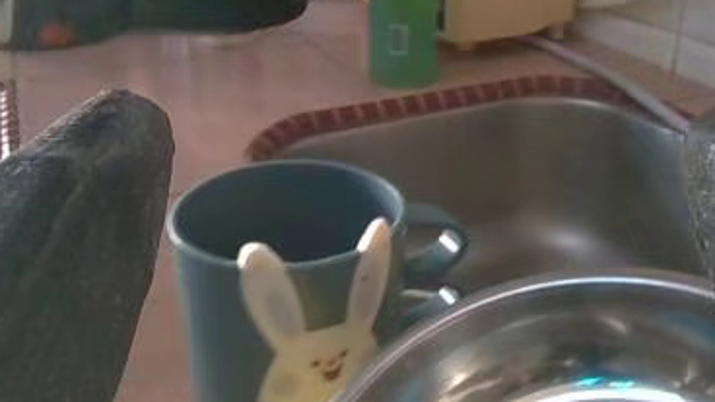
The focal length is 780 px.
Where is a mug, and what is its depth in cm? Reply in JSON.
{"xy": [288, 325], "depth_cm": 25.4}
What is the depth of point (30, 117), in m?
0.61
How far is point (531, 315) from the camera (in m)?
0.23
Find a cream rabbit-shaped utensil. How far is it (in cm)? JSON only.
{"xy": [319, 360], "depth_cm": 26.2}
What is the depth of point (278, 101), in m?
0.65
